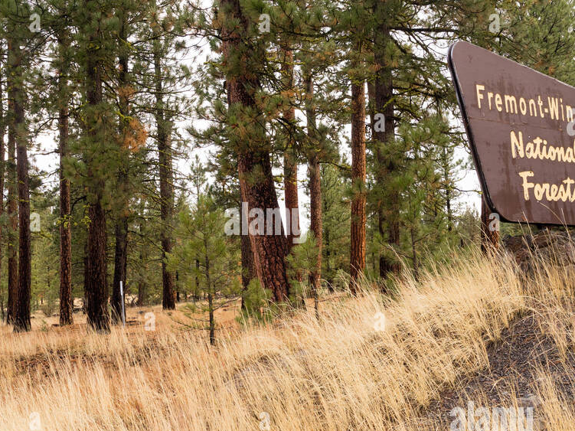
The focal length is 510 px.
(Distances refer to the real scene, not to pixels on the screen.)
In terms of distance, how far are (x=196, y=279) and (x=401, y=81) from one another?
250 inches

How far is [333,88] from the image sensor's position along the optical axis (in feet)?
41.2

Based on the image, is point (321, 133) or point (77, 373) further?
point (321, 133)

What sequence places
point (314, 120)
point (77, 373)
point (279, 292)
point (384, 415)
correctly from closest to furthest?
point (384, 415) → point (77, 373) → point (279, 292) → point (314, 120)

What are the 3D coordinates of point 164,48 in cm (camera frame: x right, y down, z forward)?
(-323, -431, 1346)

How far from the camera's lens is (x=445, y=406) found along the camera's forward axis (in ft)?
12.3

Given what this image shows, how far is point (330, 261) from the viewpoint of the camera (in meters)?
21.6

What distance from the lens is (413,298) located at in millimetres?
6114

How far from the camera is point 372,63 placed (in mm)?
9227

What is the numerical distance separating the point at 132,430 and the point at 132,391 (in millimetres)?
1484

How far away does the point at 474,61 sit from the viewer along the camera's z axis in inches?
218

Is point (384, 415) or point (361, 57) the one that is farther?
point (361, 57)

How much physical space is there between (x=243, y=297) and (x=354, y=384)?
402cm

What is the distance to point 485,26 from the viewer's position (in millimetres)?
9767

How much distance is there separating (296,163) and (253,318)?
3107 millimetres

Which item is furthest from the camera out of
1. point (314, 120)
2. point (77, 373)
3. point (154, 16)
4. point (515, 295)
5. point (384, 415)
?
point (314, 120)

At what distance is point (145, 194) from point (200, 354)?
807 cm

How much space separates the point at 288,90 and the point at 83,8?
469 centimetres

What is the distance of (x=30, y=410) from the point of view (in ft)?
18.7

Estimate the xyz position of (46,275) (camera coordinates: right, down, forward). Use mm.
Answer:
(-21085, 5216, 43043)

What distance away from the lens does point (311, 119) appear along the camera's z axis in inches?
526

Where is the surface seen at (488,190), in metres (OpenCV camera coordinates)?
(2.06, -0.25, 5.34)

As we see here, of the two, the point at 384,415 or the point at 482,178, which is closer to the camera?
the point at 384,415
